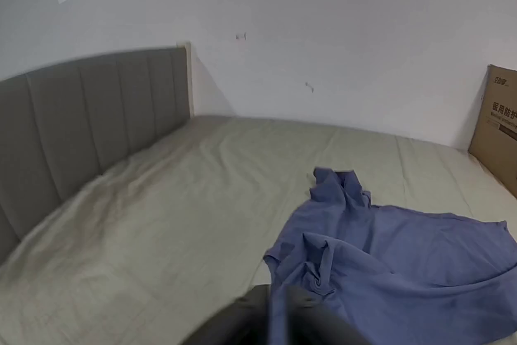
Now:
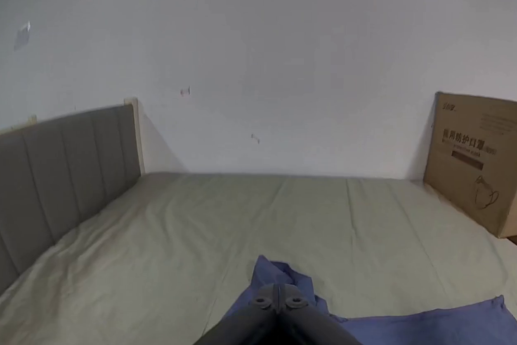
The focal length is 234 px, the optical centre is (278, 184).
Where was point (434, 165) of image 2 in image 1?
[480, 137]
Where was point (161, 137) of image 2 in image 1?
[213, 81]
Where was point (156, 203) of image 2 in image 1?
[209, 140]
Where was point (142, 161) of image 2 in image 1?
[191, 103]
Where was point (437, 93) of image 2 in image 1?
[490, 66]
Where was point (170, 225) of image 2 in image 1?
[225, 159]
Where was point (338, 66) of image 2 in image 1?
[395, 24]
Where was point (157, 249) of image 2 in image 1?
[214, 178]
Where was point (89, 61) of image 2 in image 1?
[139, 7]
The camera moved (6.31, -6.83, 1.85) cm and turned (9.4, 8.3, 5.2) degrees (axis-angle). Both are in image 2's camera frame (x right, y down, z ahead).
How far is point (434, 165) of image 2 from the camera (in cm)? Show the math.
Same point in image 1: (480, 137)
Lens distortion: too large to triangulate
Depth ≈ 106.0 cm
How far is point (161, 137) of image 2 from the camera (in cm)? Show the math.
Same point in image 1: (213, 81)
Lens distortion: too large to triangulate
Depth ≈ 105.6 cm
